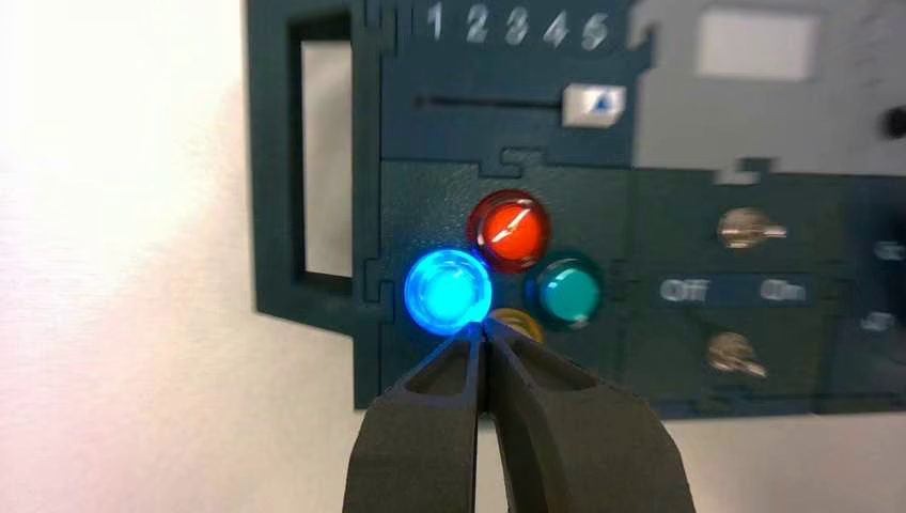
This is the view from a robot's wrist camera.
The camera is 0.261 m above the tabletop.
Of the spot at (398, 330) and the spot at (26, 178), the spot at (26, 178) is lower.
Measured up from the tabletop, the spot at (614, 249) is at 0.086 m.
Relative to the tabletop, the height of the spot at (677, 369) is 0.085 m.
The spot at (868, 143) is 0.085 m above the tabletop.
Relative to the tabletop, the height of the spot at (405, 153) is 0.086 m.
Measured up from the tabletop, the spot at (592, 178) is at 0.085 m.
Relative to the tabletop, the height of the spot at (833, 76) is 0.085 m.
